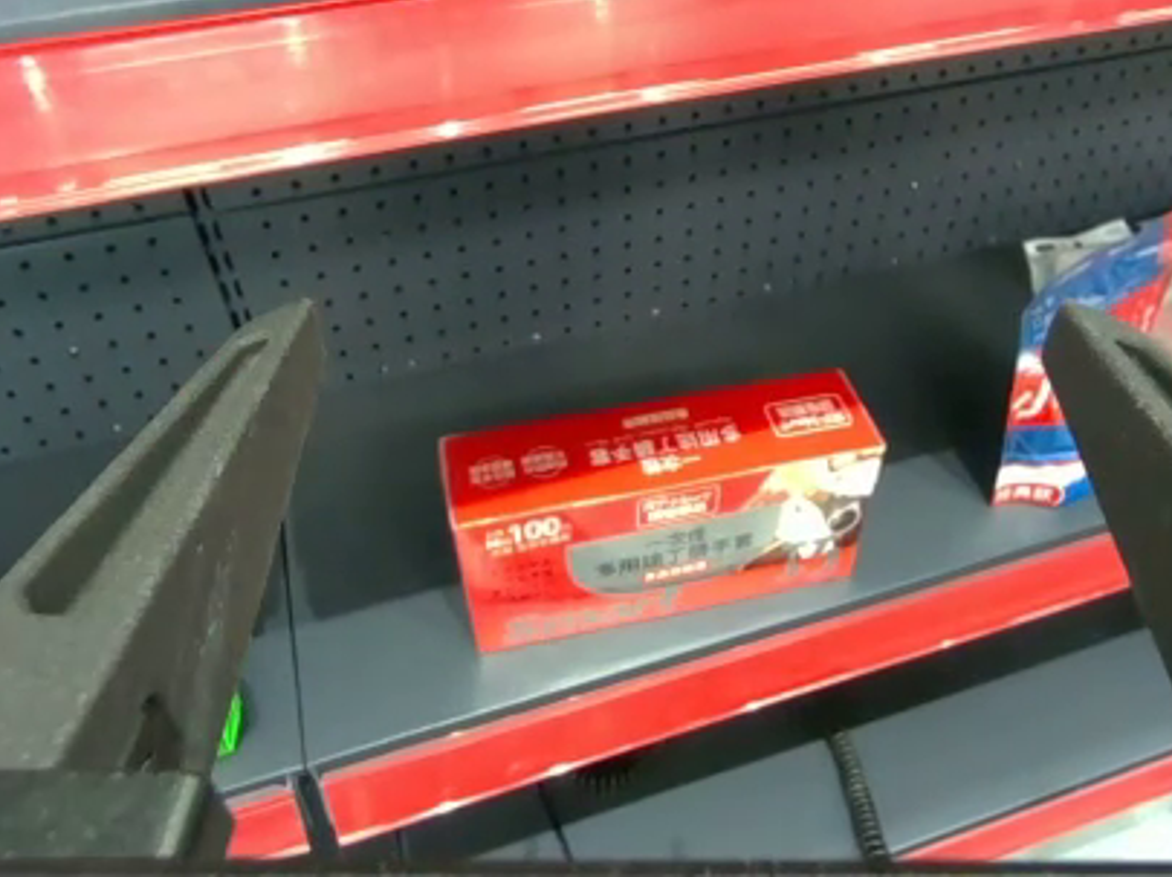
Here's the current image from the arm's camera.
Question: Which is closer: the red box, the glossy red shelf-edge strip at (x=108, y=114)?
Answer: glossy red shelf-edge strip

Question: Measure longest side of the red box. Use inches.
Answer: 9.3

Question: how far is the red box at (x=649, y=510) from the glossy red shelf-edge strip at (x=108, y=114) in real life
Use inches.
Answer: 13.4

